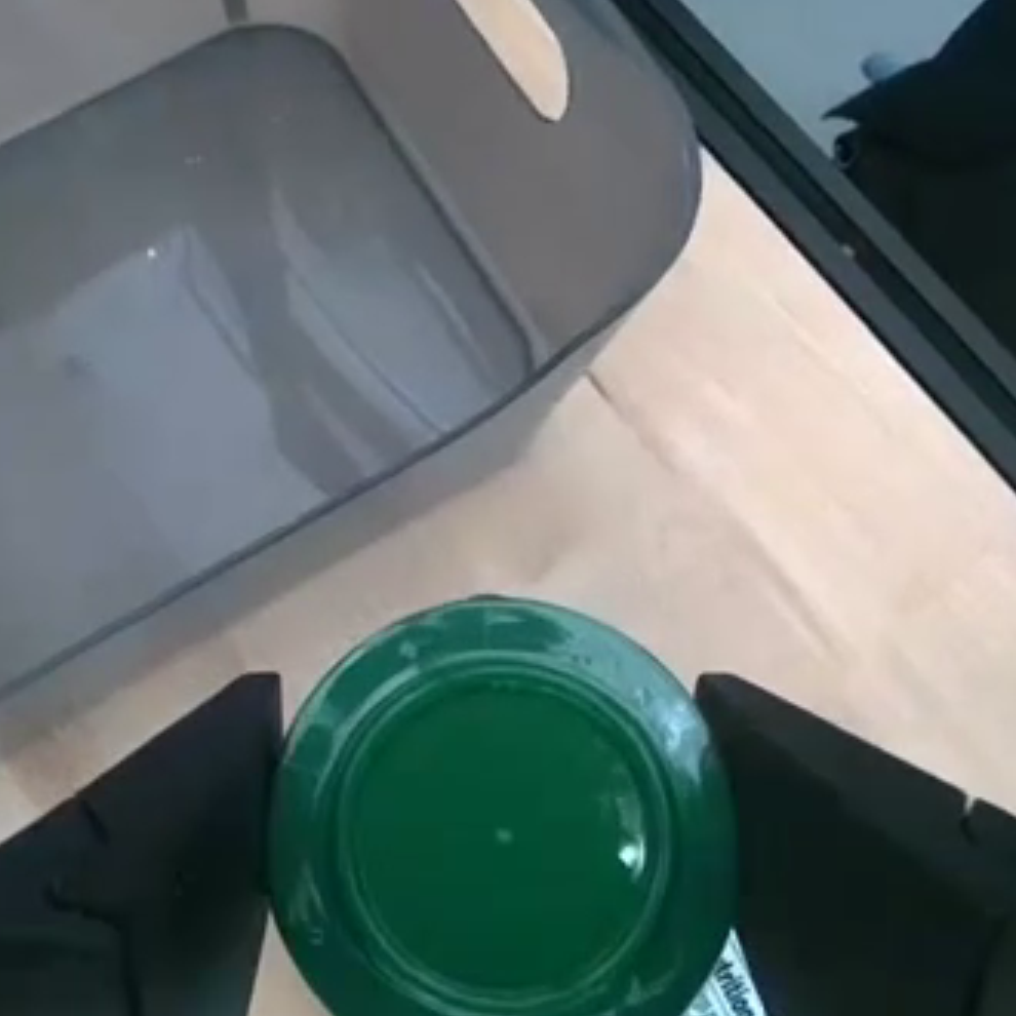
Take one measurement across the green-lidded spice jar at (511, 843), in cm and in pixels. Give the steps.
Actual size: about 4.1 cm
Opposite edges: (272, 843), (731, 843)
Apparent size = 731 - 272 = 459 px
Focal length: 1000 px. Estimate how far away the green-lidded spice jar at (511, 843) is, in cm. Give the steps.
Depth = focal length * actual size / apparent size = 1000 * 4.1 / 459 = 8.9 cm
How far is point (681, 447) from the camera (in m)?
0.21
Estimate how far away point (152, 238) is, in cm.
21.6
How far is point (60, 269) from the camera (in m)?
0.21
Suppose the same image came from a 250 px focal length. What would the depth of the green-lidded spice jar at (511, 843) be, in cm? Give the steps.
Depth = focal length * actual size / apparent size = 250 * 4.1 / 459 = 2.2 cm
